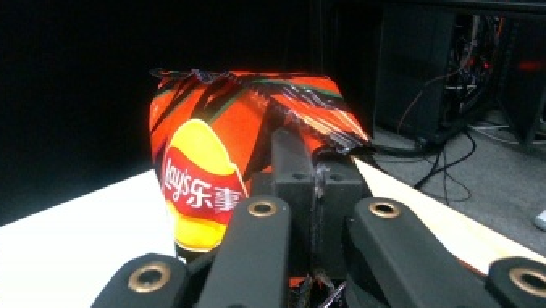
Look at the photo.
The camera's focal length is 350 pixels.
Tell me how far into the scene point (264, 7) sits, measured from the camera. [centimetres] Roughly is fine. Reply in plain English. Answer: The distance from the camera to point (264, 7) is 141 centimetres.
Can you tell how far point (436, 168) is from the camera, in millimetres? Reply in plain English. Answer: In camera coordinates, point (436, 168) has a depth of 1647 millimetres.
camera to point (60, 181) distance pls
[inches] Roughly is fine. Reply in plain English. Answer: Measured from the camera, point (60, 181) is 51 inches away.
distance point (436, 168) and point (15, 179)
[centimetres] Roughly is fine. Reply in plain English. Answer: The distance of point (436, 168) from point (15, 179) is about 172 centimetres.
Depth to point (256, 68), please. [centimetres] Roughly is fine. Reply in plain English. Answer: Point (256, 68) lies at roughly 153 centimetres from the camera.
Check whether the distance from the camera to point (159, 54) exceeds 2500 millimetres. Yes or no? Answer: no
